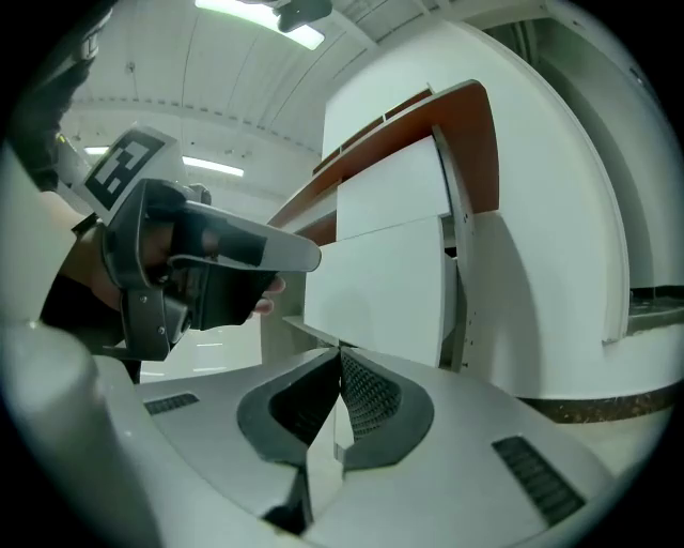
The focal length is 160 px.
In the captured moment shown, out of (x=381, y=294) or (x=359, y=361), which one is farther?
(x=381, y=294)

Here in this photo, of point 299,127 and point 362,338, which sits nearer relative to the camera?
point 362,338

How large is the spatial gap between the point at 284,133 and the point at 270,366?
3.122 m

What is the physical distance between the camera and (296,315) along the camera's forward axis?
0.888 meters

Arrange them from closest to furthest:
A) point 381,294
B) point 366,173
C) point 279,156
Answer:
1. point 381,294
2. point 366,173
3. point 279,156

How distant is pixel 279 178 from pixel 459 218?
3.882m

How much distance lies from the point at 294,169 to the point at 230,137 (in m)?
1.342

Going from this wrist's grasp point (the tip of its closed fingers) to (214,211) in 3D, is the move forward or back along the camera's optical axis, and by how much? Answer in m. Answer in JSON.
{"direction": "back", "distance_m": 0.030}

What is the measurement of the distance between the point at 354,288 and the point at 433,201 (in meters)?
0.138

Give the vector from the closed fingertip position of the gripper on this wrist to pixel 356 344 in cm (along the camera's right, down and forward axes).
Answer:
(2.2, 2.4, 5.6)

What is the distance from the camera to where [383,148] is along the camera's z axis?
0.232 meters

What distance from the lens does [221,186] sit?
3.006 meters

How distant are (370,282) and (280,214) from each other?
46.9 cm

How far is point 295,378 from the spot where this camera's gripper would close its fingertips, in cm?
4.1

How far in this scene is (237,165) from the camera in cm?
254.8

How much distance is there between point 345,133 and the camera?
894mm

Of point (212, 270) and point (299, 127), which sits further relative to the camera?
point (299, 127)

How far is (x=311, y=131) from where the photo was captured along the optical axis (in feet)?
6.705

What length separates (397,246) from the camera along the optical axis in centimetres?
13.9

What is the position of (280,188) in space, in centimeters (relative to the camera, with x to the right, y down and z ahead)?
(-149.9, -199.9, 352.5)

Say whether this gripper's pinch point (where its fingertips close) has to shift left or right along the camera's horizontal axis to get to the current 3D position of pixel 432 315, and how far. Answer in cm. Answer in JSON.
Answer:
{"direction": "right", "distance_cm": 7.4}

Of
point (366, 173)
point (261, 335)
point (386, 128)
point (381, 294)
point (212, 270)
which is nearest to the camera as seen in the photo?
point (212, 270)

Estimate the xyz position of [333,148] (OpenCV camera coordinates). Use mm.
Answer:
(-61, -874, 983)

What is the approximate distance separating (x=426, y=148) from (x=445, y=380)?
9.81 inches

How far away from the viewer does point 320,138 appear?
7.247ft

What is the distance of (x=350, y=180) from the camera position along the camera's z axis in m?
0.280

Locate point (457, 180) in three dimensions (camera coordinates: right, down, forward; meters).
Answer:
(0.162, -0.128, 0.181)
